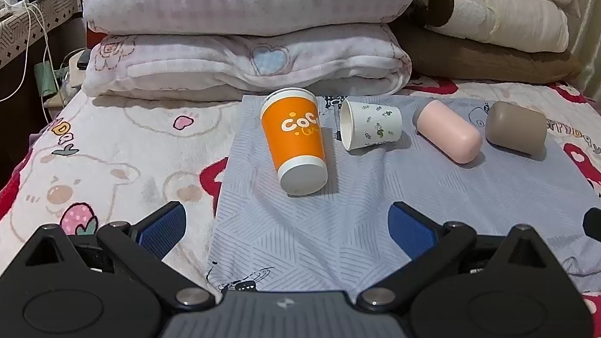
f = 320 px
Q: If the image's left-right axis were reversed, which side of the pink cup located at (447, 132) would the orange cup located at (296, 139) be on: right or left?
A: right
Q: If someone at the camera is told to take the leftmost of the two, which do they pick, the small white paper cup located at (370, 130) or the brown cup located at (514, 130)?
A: the small white paper cup
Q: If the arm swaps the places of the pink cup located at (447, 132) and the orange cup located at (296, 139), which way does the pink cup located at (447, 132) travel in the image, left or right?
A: left
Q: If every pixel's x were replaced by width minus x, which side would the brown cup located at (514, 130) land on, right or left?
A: left
